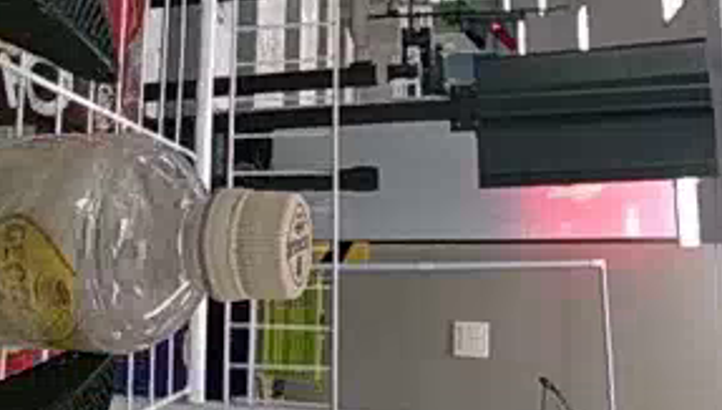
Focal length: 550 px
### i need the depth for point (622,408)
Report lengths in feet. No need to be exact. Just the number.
6

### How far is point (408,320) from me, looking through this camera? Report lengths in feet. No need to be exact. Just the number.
6

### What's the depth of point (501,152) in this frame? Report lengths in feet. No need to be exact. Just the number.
4

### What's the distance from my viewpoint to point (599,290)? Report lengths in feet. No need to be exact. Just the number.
6

